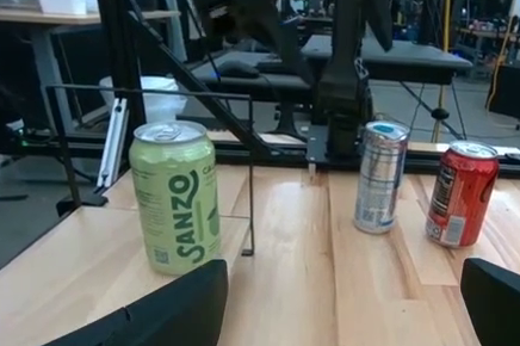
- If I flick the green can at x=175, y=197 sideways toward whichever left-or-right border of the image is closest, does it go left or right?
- Left.
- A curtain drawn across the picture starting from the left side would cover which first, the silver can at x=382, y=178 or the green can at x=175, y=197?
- The green can.
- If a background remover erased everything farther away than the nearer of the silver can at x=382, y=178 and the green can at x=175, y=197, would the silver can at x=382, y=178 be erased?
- Yes.
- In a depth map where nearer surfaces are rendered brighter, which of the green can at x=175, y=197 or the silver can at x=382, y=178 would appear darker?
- The silver can.
